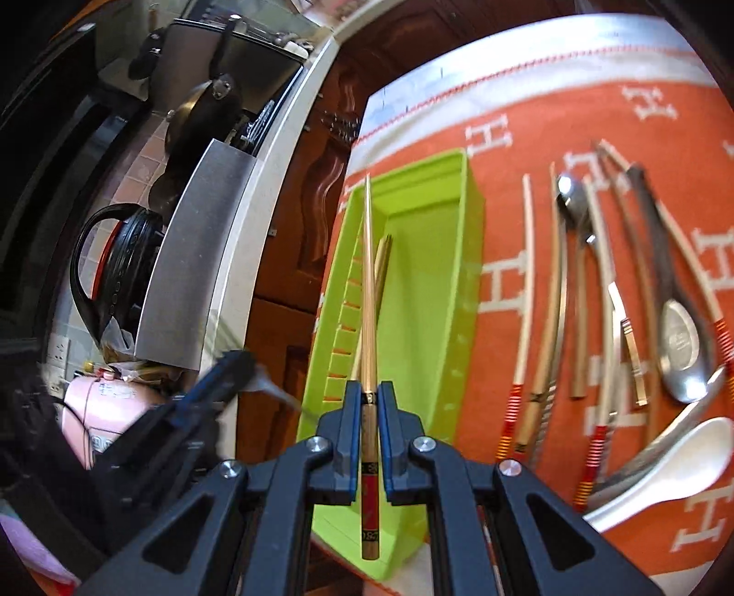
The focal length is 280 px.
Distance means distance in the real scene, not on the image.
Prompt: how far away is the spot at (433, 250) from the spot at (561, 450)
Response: Roughly 172 mm

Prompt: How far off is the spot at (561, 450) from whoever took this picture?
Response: Roughly 117 mm

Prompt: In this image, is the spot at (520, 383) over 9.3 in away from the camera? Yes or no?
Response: No

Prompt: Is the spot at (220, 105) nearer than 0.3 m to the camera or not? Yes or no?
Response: No

